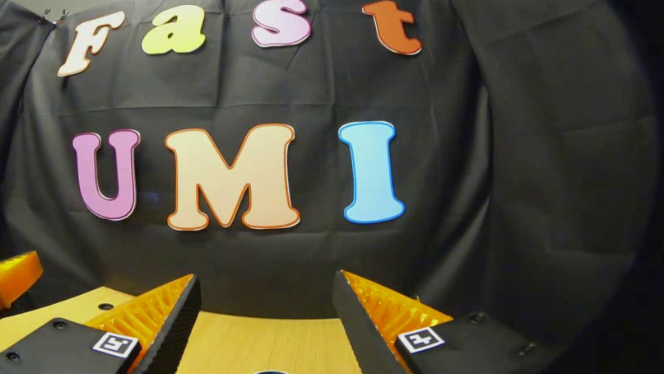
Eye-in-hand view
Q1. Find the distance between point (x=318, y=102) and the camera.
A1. 69.3 centimeters

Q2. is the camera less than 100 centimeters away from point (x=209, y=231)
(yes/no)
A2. yes

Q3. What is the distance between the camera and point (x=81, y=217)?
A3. 54.0 centimeters

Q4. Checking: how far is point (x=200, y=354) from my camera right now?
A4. 44.1 centimeters

